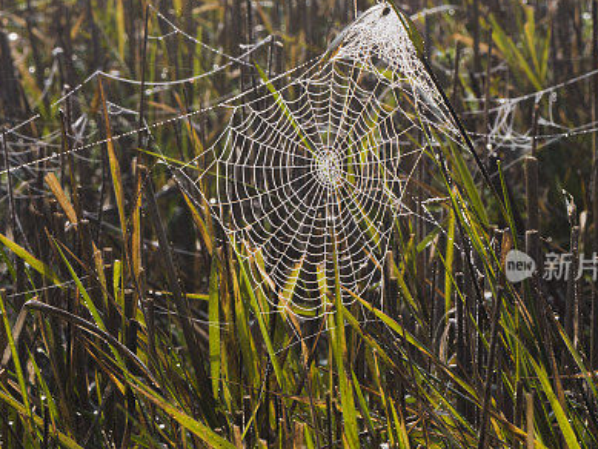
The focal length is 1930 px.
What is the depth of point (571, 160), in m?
2.056
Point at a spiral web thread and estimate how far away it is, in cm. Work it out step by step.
Position in the image: (312, 182)
Endpoints: (300, 314), (328, 59)
Apparent size = √((328 − 300)² + (314 − 59)²) = 257 px
Physical size ≈ 23.0 cm
Distance from the camera = focal length × physical size / apparent size = 1930 × 23.0 / 257 = 172.7 cm
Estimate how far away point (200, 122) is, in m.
1.946
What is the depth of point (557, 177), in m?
2.023
